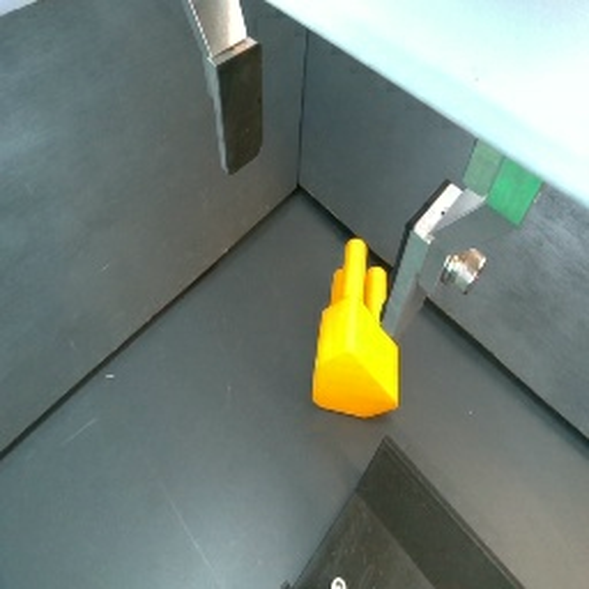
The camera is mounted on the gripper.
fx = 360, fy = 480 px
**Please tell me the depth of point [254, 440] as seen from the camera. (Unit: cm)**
28.8

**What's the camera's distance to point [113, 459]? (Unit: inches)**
11.1

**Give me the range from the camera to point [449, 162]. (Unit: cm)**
32.6

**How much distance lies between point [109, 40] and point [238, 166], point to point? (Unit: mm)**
220

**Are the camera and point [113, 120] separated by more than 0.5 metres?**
no

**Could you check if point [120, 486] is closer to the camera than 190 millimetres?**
no

